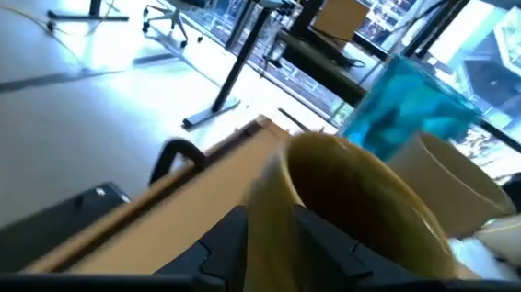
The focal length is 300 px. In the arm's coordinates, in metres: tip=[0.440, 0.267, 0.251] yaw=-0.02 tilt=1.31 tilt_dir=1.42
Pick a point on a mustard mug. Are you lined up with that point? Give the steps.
Mustard mug: at (359, 208)
Spot straight below the gripper: (268, 217)
Offset right in the picture: about 0.057 m
Offset up in the picture: about 0.032 m
Picture right, in the arm's axes = (cos(yaw), sin(yaw)) = (cos(-0.02), sin(-0.02)) = (1.000, -0.020)
Picture up, in the arm's axes = (-sin(yaw), cos(yaw)) = (0.020, 1.000)
Move = offset right * picture right + offset up * picture up = 0.057 * (1.000, -0.020) + 0.032 * (0.020, 1.000) = (0.058, 0.031) m
New position = tip + move = (0.440, 0.267) + (0.058, 0.031) = (0.498, 0.298) m
Distance to move = sqrt(0.058^2 + 0.031^2) = 0.066 m
Lined up (within 0.02 m)? 0.066 >= 0.02, so no
